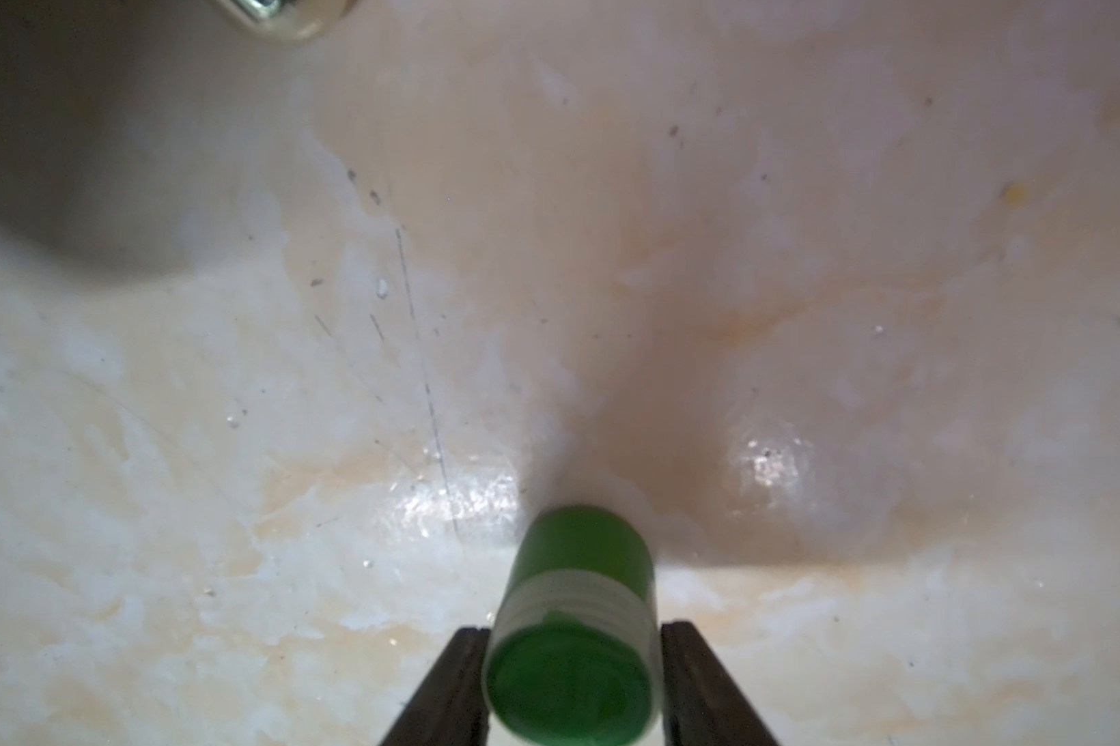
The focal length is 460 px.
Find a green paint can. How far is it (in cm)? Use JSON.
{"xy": [571, 669], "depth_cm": 7.7}
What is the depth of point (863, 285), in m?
0.086
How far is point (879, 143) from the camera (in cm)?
7.9
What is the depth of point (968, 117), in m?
0.076
